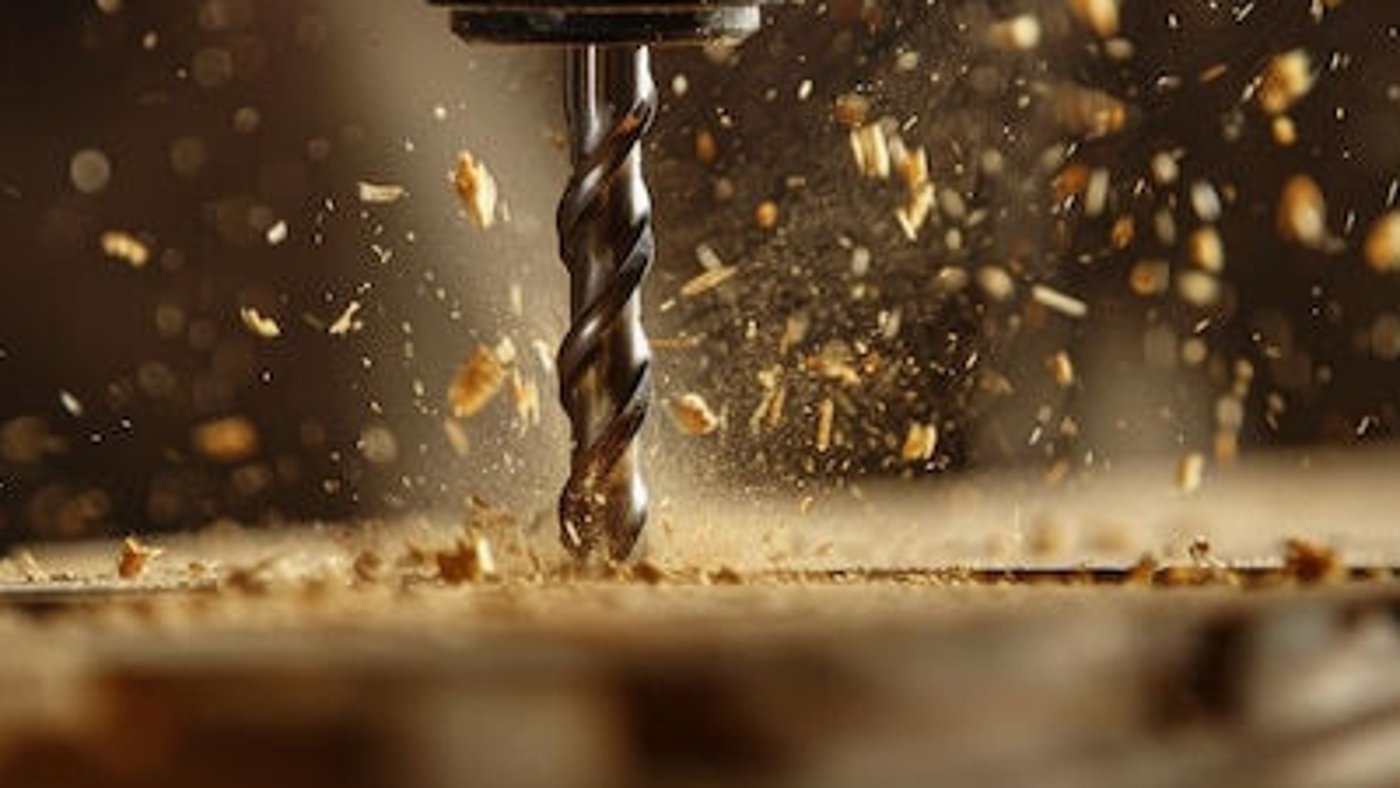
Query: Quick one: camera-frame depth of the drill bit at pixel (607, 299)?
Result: 21.3in or so.
